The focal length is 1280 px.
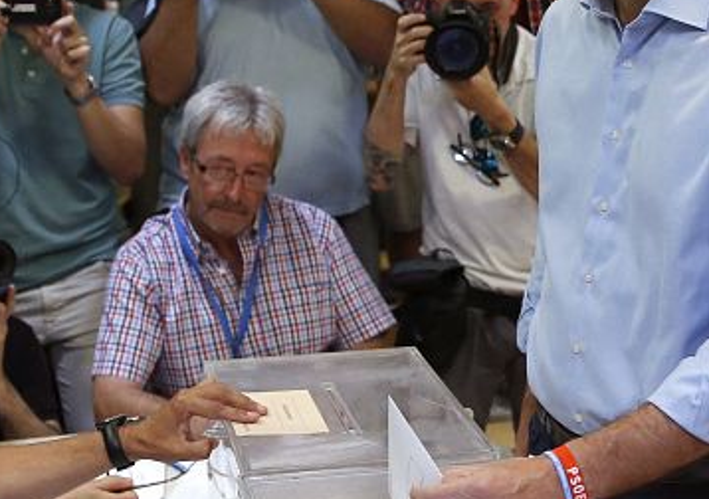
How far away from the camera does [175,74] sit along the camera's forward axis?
305 cm

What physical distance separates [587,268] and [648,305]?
0.32 ft

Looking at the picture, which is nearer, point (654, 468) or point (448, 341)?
point (654, 468)

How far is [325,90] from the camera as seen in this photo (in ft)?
10.1

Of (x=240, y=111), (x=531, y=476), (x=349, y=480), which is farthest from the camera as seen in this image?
(x=240, y=111)

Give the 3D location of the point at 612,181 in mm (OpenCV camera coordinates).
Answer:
(300, -80, 1504)

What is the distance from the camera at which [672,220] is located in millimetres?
1427

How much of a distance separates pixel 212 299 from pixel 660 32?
137 centimetres

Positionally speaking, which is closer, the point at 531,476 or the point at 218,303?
the point at 531,476

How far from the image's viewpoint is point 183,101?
3108 millimetres

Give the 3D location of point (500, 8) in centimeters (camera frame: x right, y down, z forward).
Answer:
(34, -56, 298)

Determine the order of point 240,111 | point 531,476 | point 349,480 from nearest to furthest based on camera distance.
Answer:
point 531,476
point 349,480
point 240,111

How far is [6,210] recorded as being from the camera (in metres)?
2.89

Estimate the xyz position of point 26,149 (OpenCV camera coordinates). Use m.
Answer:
(-0.75, -0.23, 2.92)

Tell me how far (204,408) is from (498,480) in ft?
1.89

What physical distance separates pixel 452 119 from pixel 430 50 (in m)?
0.40

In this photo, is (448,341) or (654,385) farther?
(448,341)

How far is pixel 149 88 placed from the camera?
3.10m

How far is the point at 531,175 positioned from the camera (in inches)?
112

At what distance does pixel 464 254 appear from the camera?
10.2 ft

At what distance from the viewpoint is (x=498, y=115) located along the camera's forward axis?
2745 mm

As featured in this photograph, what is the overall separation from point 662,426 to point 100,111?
1.80 metres

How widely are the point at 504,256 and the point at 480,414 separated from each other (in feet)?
1.24
